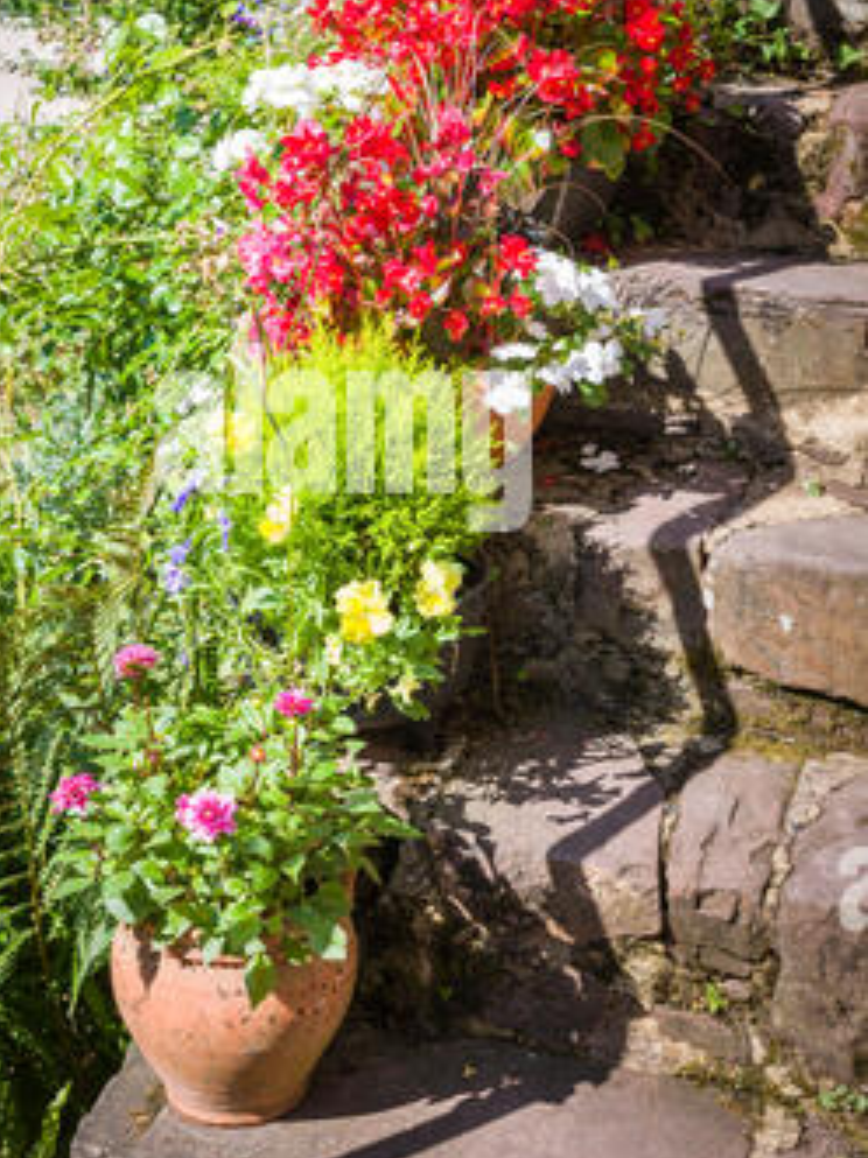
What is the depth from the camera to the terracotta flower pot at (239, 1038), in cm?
171.5
